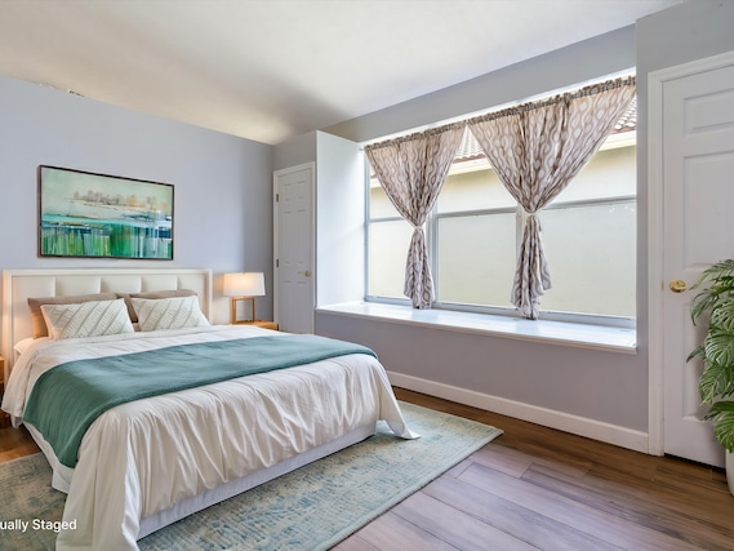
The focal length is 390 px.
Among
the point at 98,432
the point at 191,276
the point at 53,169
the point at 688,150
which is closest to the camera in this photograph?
the point at 98,432

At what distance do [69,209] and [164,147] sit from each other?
3.39ft

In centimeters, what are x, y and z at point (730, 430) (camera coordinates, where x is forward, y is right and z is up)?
(183, 171, -73)

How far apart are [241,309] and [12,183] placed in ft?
7.37

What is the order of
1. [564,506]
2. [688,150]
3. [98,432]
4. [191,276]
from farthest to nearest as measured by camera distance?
1. [191,276]
2. [688,150]
3. [564,506]
4. [98,432]

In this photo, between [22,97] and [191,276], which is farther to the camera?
[191,276]

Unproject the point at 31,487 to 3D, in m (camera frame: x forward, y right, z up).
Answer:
(2.04, -1.72, -1.09)

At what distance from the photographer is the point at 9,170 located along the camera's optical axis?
307 cm

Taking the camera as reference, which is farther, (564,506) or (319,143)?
(319,143)

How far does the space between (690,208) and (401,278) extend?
8.75 ft

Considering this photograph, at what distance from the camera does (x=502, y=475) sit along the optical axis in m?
2.18

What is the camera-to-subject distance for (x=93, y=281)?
345 cm

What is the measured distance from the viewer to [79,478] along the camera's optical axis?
154cm

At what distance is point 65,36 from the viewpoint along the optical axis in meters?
3.25

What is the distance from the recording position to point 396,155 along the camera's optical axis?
4.24 m

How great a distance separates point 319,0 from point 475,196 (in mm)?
2095

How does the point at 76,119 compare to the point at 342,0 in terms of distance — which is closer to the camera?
the point at 342,0

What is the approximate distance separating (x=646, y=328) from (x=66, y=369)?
3.37 meters

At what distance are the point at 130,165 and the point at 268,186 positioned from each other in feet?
4.94

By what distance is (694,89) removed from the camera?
7.31 ft

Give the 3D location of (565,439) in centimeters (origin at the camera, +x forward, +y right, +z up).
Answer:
(261, 133, -109)

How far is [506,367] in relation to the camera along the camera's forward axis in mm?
2999

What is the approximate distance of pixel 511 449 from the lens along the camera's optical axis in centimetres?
247
